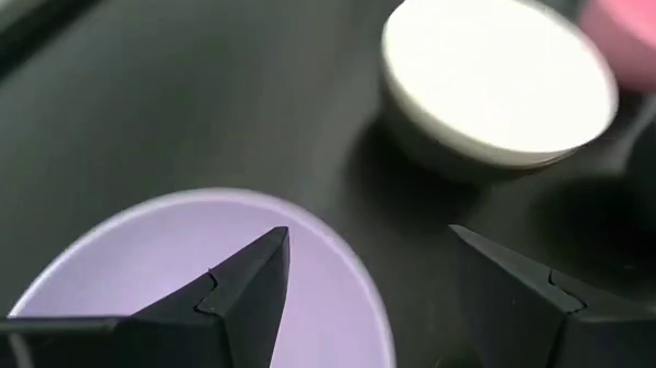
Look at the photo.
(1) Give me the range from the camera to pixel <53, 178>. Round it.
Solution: 25 centimeters
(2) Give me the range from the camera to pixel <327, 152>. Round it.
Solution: 30 centimeters
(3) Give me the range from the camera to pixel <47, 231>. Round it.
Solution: 24 centimeters
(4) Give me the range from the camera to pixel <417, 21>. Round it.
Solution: 25 centimeters
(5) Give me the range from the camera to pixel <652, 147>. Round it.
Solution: 26 centimeters
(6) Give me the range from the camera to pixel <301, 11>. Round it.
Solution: 37 centimeters
